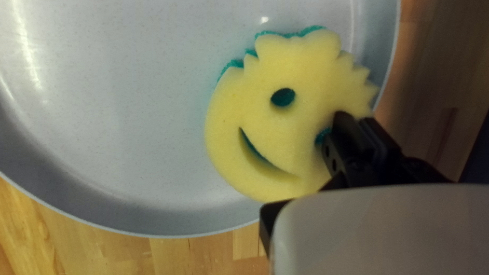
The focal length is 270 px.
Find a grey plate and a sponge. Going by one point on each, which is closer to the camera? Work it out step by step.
Grey plate: pixel (127, 117), depth ~ 17.6 cm
Sponge: pixel (270, 124), depth ~ 15.3 cm
Depths: 15.3 < 17.6
Closer: sponge
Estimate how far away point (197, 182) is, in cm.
20.8
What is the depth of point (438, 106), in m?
0.222
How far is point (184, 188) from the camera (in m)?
0.208
